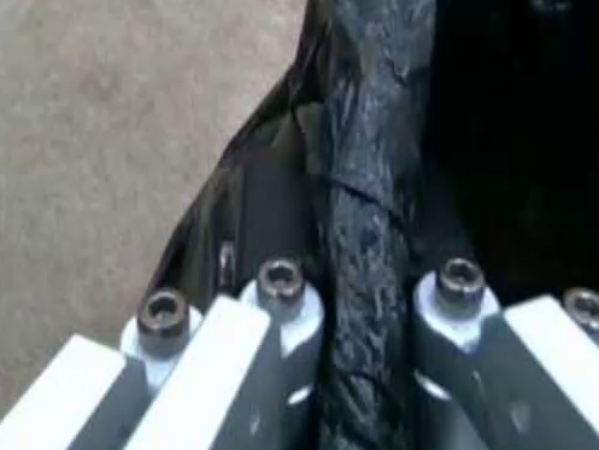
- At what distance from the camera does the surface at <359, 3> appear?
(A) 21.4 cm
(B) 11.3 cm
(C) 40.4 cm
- (B)
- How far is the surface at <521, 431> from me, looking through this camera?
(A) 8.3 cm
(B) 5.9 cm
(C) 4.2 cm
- (A)
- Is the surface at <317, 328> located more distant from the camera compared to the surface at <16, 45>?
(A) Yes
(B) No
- (B)
